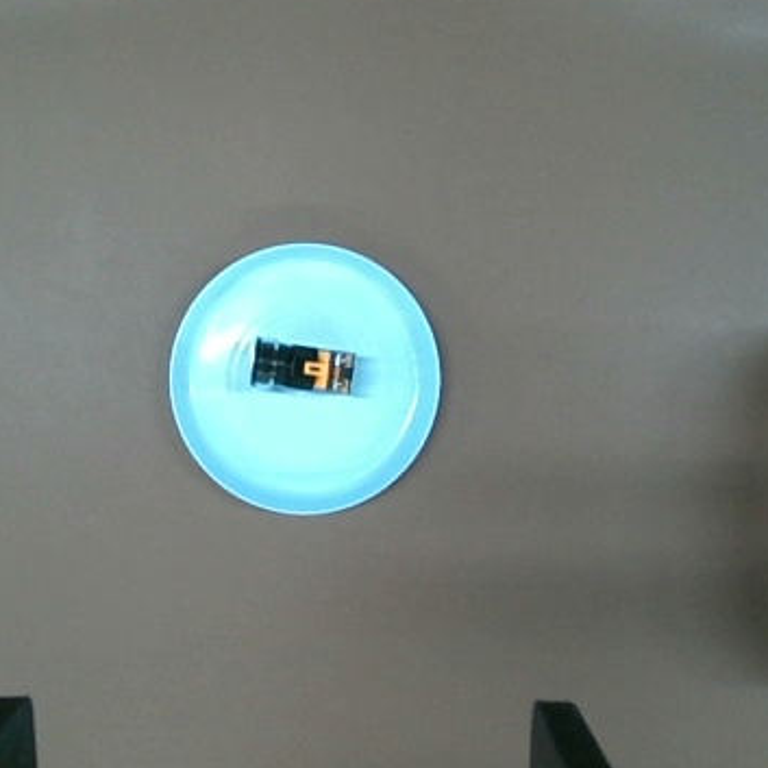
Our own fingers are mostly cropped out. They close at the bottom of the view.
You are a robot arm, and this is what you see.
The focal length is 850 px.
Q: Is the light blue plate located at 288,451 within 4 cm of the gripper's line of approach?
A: Yes.
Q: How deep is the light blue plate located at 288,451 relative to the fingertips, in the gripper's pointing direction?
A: Roughly 43 cm.
